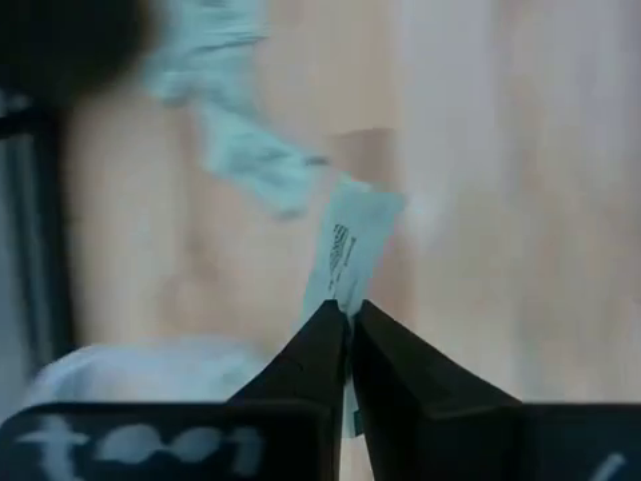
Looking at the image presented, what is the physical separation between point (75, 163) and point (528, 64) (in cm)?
27.6

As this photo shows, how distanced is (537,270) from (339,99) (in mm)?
121

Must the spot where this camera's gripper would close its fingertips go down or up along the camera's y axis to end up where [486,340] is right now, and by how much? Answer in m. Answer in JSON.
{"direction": "down", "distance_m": 0.025}

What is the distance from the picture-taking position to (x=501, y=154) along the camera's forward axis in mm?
190

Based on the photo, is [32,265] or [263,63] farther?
[32,265]

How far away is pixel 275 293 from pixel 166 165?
4.09 inches

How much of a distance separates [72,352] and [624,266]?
1.071ft

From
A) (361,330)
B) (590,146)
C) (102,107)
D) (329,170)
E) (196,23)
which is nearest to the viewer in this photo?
(361,330)

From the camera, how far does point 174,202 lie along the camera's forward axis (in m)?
0.258

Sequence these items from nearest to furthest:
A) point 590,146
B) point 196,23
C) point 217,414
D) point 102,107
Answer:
point 217,414 < point 590,146 < point 196,23 < point 102,107

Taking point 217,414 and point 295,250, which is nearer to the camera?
point 217,414

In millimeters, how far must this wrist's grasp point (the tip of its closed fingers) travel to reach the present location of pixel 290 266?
124

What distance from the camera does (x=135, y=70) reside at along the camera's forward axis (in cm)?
26.2

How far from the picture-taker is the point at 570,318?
7.20 inches

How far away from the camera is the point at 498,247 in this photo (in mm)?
192

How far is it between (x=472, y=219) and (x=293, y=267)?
0.305 ft

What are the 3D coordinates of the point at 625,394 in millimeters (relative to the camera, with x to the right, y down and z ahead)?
(125, 63, 177)

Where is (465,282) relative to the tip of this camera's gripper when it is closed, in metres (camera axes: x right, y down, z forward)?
(0.058, -0.001, 0.088)

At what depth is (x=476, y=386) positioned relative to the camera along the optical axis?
6.4cm

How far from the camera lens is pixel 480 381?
0.066m

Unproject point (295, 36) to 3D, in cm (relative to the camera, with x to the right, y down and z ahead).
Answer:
(-1.3, -10.5, 22.3)

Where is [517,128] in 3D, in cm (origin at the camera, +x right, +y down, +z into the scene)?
(8.4, -4.8, 18.7)

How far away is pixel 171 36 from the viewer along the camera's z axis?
0.248m

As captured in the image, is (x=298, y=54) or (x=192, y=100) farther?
(x=192, y=100)

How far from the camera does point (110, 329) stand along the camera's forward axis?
0.937ft

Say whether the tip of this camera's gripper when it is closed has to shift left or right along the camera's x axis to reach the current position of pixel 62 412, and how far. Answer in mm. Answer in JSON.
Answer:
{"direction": "left", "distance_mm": 29}

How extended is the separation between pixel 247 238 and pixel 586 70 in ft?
0.575
